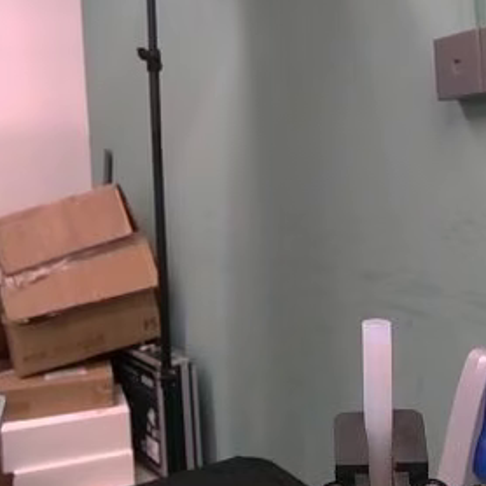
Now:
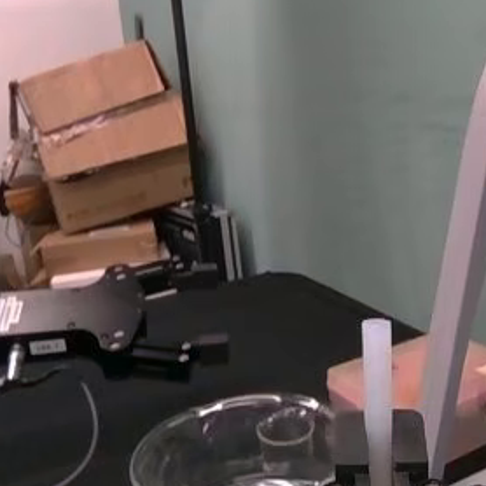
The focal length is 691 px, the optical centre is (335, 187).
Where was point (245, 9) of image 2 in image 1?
[218, 166]
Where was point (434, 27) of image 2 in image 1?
[402, 216]
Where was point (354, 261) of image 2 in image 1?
[316, 425]
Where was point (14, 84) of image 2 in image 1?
out of view
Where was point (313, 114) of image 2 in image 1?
[281, 276]
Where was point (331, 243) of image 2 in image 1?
[293, 404]
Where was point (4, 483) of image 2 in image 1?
out of view
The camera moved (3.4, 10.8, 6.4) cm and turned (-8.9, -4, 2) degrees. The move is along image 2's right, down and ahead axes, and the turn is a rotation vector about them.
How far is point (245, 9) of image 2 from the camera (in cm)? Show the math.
Match in image 1: (218, 166)
Lens distortion: small
Corrected for the turn = (218, 166) rotated by (8.9, 4, -2) degrees = (263, 61)
Parallax in y = 61 - 9 = 52 px
Pixels from centre = 61 - 187 = -126 px
Depth = (focal length · move down - pixels from centre · move ahead) / parallax = (691 · 10.8 - (-126) · 6.4) / 52 = (7462.8 - (-806.4)) / 52 = 8269.2 / 52 = 159.0 cm
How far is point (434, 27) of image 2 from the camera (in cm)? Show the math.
Match in image 1: (402, 216)
Lens distortion: small
Corrected for the turn = (402, 216) rotated by (8.9, 4, -2) degrees = (451, 105)
Parallax in y = 105 - 27 = 78 px
Pixels from centre = 105 - 187 = -82 px
Depth = (focal length · move down - pixels from centre · move ahead) / parallax = (691 · 10.8 - (-82) · 6.4) / 78 = (7462.8 - (-524.8)) / 78 = 7987.6 / 78 = 102.4 cm
